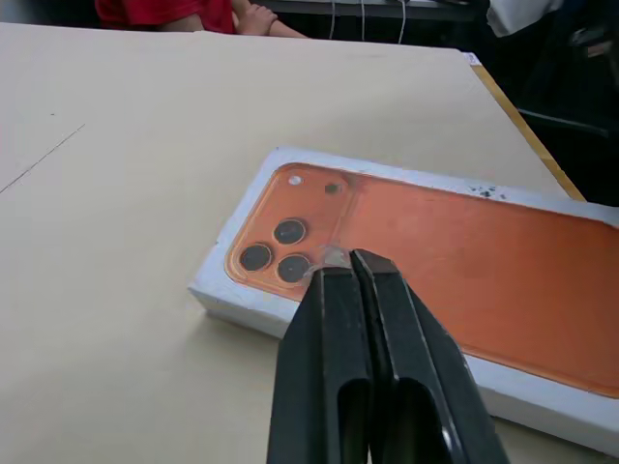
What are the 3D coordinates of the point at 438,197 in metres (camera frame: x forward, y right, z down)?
(0.183, 0.062, -0.017)

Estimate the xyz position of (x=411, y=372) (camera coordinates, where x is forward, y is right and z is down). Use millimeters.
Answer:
(59, 16, 21)

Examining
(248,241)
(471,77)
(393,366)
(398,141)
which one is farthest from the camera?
(471,77)

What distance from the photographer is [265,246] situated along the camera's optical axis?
0.166 m

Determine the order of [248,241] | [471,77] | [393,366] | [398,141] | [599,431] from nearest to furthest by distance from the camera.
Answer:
[393,366], [599,431], [248,241], [398,141], [471,77]

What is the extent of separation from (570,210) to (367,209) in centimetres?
9.5

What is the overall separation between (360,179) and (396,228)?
0.037 meters

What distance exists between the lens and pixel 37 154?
0.839 feet

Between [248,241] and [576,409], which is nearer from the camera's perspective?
[576,409]

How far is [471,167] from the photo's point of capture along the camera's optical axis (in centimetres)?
27.1

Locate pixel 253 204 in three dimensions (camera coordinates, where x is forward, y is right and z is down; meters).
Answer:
(0.182, -0.026, -0.014)

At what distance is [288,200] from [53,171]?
16.9cm

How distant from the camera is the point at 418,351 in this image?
0.062 metres

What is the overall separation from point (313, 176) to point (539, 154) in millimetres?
200

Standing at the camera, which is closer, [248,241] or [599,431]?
[599,431]

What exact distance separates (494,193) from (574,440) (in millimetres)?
105

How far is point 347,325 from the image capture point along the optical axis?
0.065m

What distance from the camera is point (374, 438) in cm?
6.4

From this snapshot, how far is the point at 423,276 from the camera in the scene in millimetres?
148

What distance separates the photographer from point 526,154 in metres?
0.287

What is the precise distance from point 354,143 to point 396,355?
0.790ft

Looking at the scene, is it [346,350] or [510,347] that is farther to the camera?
[510,347]

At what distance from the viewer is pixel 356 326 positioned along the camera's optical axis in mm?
65
